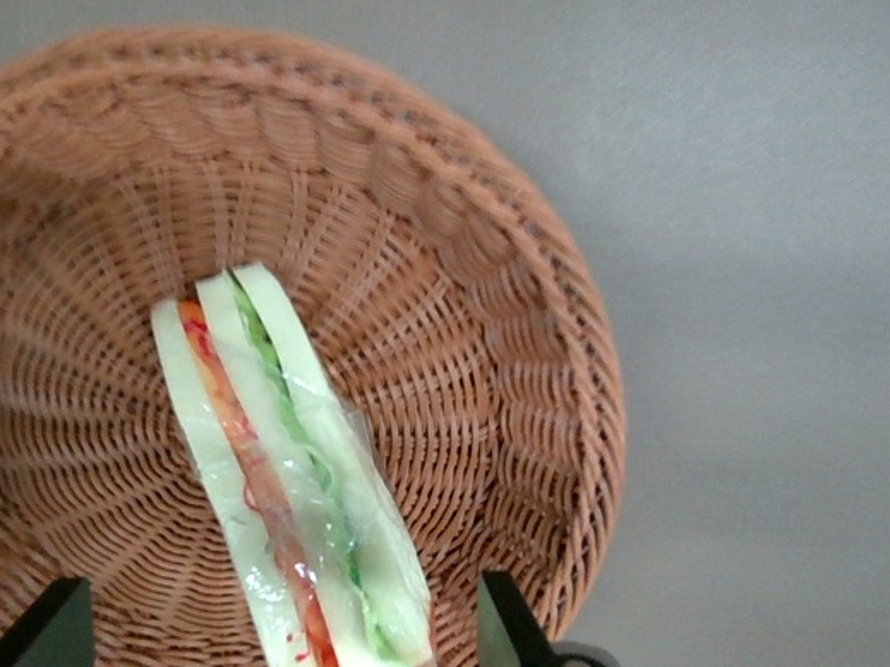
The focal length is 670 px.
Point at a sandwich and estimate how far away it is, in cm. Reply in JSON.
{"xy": [324, 556], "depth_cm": 19.9}
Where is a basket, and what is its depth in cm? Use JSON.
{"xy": [7, 455], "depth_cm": 28.0}
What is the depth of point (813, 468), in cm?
29.6
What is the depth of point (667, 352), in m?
0.280
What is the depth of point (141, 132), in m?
0.227
